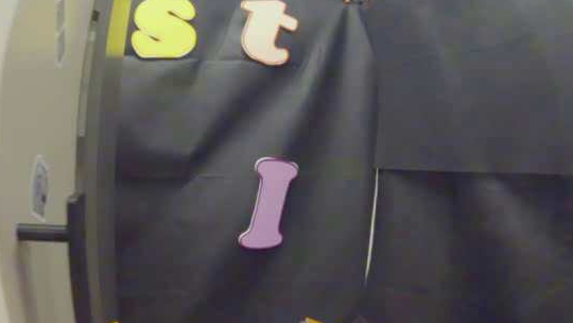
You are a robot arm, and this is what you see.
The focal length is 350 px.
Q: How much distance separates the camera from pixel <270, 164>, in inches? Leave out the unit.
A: 38.0
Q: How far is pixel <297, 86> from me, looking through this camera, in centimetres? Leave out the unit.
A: 102.4
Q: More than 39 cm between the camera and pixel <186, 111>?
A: yes
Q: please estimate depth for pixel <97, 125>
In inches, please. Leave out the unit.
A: 12.7
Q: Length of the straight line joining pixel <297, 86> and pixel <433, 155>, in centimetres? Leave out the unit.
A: 46.0
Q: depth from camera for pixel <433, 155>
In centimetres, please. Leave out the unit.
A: 84.4
